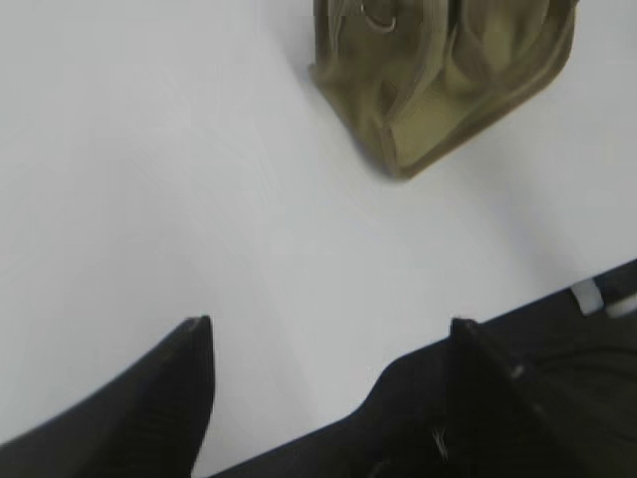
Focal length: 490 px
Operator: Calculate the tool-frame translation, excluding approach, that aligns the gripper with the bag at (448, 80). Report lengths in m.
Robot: right 0.111 meters, up 0.034 meters
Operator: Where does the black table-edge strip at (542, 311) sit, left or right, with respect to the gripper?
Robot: right
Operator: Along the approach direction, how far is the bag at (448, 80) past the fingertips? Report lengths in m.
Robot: 0.355 meters
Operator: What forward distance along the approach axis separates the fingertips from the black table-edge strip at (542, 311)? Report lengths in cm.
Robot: 27.4 centimeters
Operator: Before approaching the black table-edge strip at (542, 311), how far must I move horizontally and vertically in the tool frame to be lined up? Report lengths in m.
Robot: right 0.191 meters, down 0.154 meters
